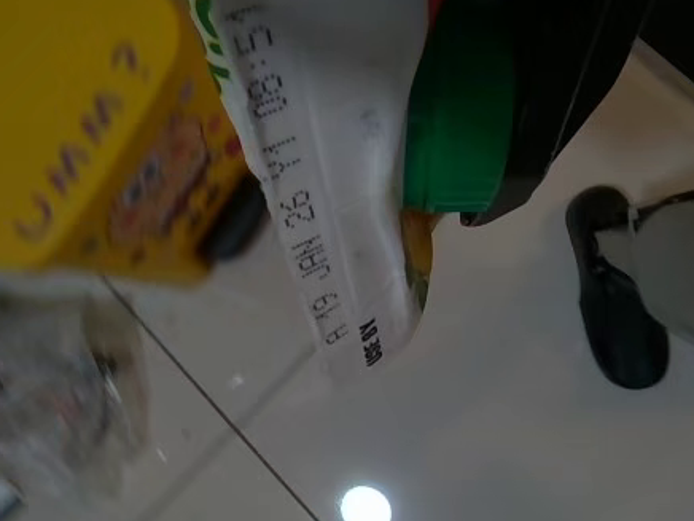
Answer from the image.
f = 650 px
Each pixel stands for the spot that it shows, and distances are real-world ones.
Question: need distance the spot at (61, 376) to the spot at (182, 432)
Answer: About 13.2 cm apart.

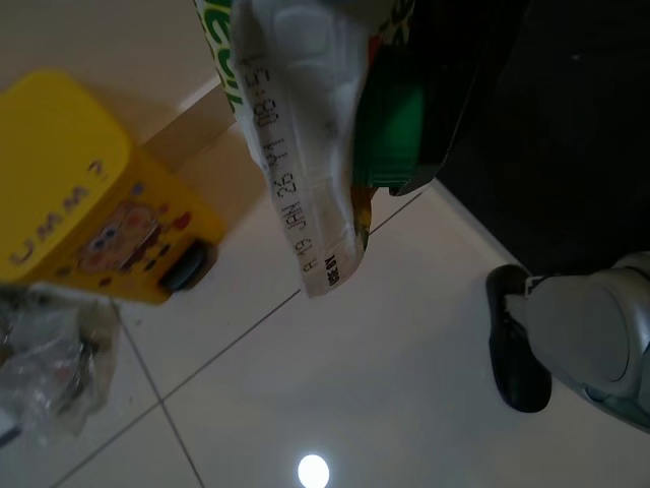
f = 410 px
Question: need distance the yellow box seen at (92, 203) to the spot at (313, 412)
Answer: About 41.3 cm apart.

